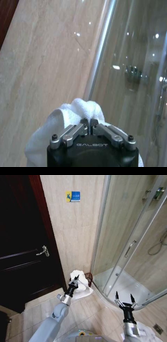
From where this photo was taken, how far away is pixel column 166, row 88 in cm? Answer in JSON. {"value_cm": 54.9}
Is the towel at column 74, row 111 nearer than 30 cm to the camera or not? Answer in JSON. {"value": true}
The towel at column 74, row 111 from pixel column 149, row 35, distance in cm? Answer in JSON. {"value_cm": 65.1}
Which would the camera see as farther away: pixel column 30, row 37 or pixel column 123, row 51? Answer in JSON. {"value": "pixel column 123, row 51"}
